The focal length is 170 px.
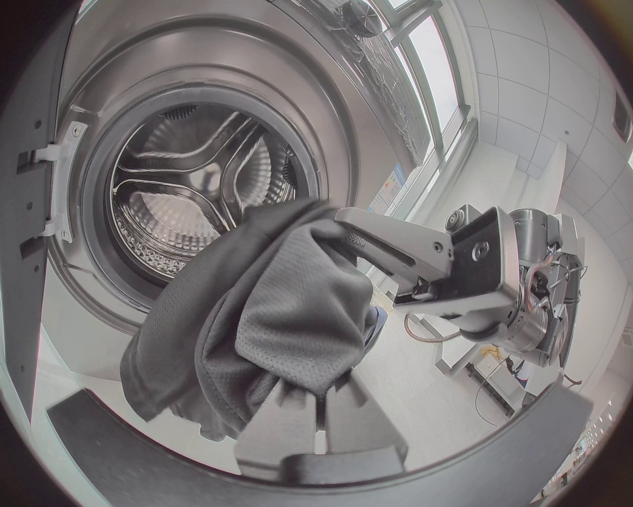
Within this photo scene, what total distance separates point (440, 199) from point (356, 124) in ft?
7.504

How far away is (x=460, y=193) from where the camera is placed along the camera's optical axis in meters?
1.738

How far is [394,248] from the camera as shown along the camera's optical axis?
9.3 cm

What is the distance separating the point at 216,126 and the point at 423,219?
7.203 feet

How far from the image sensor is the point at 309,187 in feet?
0.747

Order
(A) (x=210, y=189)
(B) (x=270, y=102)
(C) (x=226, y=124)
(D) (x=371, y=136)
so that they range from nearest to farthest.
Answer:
1. (B) (x=270, y=102)
2. (D) (x=371, y=136)
3. (C) (x=226, y=124)
4. (A) (x=210, y=189)

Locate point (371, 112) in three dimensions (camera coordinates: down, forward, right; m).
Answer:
(-0.201, 0.195, 0.081)

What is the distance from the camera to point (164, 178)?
0.312 meters

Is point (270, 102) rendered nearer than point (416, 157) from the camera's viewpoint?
Yes

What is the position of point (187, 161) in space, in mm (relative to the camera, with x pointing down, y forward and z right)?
(-220, 321, -307)

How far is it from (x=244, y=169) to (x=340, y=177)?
0.310m

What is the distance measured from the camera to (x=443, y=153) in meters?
1.641

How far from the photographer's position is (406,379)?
88.3 centimetres

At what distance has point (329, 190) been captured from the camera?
0.839 ft

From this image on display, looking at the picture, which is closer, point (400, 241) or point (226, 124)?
point (400, 241)

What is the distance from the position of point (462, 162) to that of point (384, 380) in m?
2.607

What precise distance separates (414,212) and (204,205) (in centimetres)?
217.1

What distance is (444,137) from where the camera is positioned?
1.512m

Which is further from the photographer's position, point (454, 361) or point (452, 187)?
point (452, 187)

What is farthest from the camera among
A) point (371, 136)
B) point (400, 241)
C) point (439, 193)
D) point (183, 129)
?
point (439, 193)

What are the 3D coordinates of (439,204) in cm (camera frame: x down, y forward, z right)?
(-62.0, 184.4, 158.3)

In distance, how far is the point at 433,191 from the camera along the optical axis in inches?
70.23

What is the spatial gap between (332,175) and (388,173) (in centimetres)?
12.5
